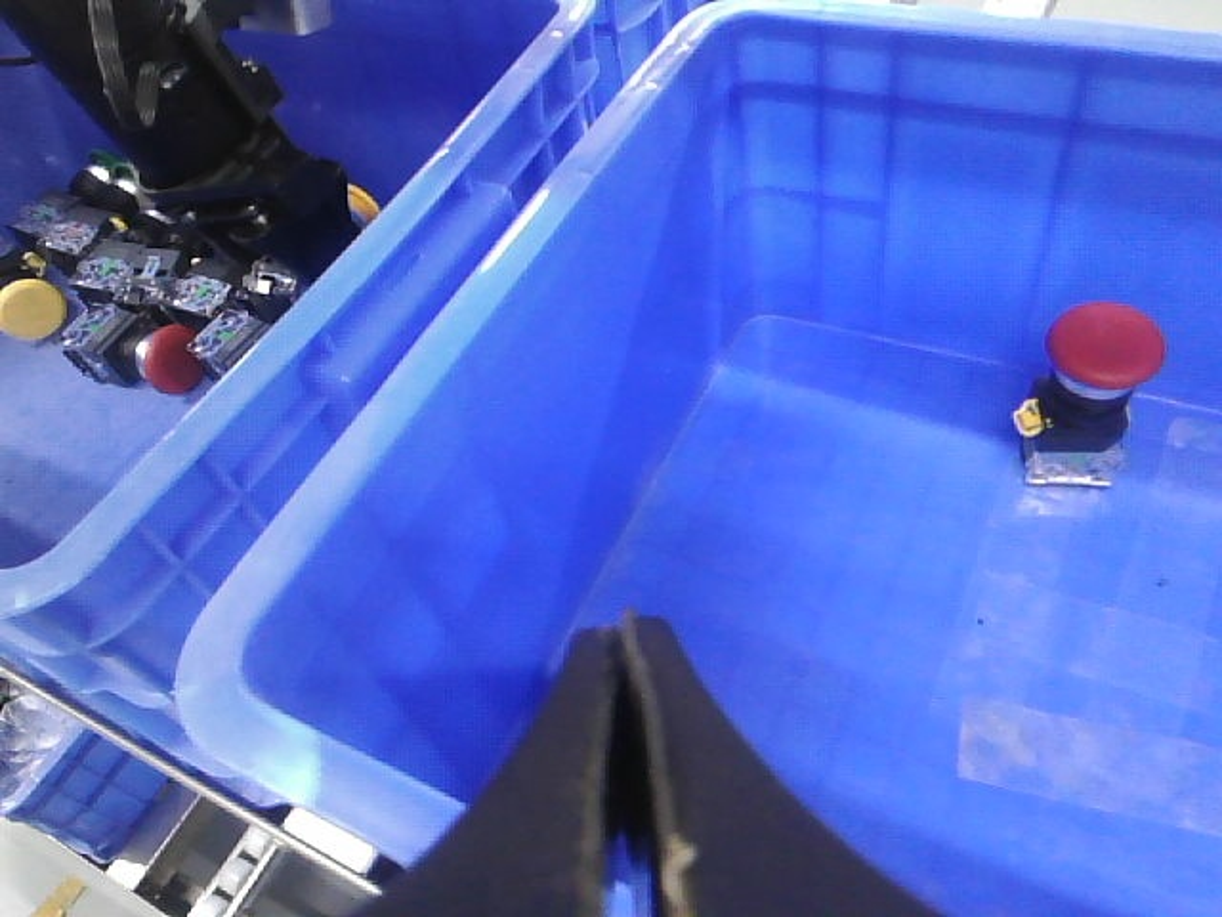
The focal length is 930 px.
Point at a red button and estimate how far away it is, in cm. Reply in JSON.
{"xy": [1104, 344], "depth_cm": 32.2}
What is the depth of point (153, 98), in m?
0.371
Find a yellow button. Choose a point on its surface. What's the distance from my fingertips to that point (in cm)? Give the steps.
Where the fingertips would meet: pixel (624, 692), depth ≈ 11.7 cm
Yellow button: pixel (31, 304), depth ≈ 53.7 cm
Forward = object depth - fingertip depth = 53.7 - 11.7 = 42.0 cm
Right of the fingertips ≈ -33.5 cm
Down from the fingertips ≈ -10.8 cm
Straight-line distance = √(forward² + right² + down²) = √(42.0² + (-33.5)² + (-10.8)²) = 54.8 cm
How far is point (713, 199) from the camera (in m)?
0.384
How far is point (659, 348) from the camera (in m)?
0.377
